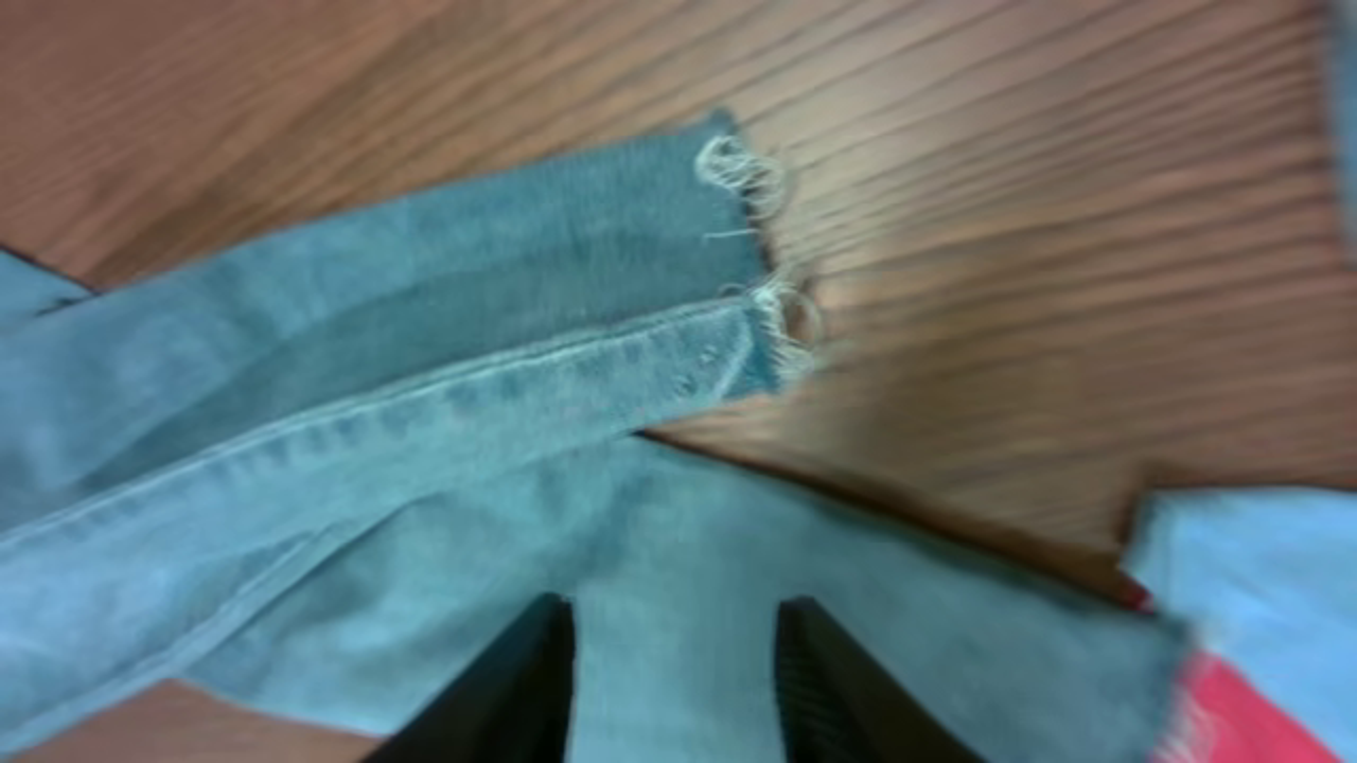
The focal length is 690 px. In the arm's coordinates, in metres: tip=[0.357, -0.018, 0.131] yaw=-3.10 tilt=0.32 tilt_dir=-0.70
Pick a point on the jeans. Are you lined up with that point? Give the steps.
Jeans: pixel (323, 454)
Going straight down, the gripper lands at: (775, 399)
Error right in the picture ≈ -0.177 m
Error up in the picture ≈ -0.034 m
Picture right, in the arm's axes = (cos(yaw), sin(yaw)) = (cos(-3.10), sin(-3.10)) = (-0.999, -0.042)
Picture up, in the arm's axes = (-sin(yaw), cos(yaw)) = (0.042, -0.999)
Move = error right * picture right + error up * picture up = -0.177 * (-0.999, -0.042) + (-0.034) * (0.042, -0.999) = (0.175, 0.041) m
New position = tip + move = (0.357, -0.018) + (0.175, 0.041) = (0.532, 0.023) m
Distance to move = sqrt(0.175^2 + 0.041^2) = 0.180 m
Lined up (within 0.02 m)? 0.180 >= 0.02, so no
